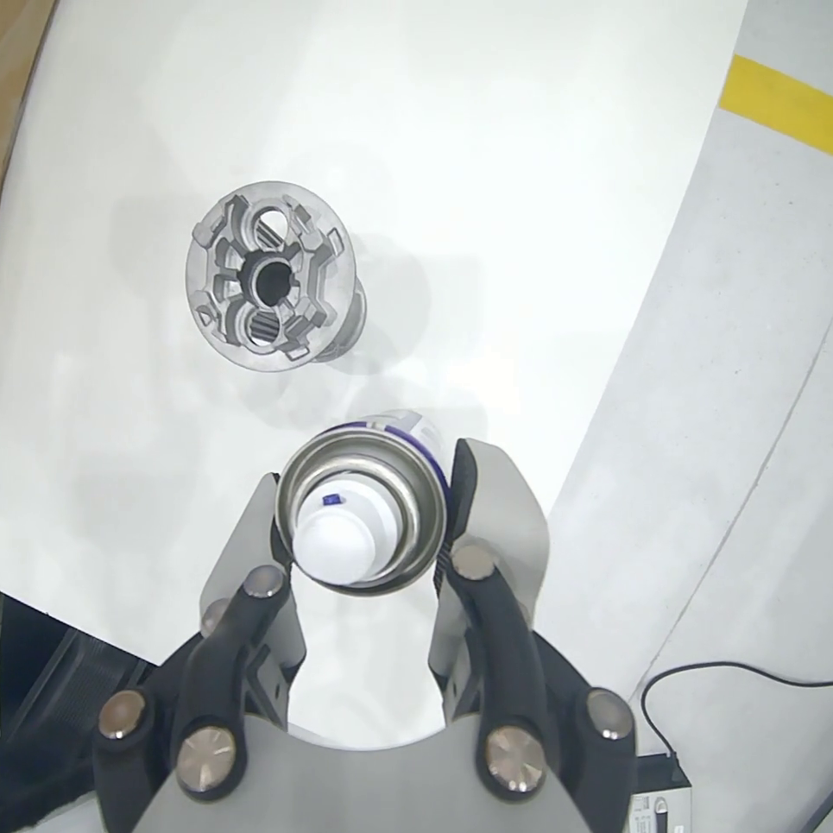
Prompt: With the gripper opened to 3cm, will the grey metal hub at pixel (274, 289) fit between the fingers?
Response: nope

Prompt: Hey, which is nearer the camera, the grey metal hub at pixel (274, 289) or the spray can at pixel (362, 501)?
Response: the spray can

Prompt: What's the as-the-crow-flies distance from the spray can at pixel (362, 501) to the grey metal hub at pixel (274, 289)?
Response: 82mm

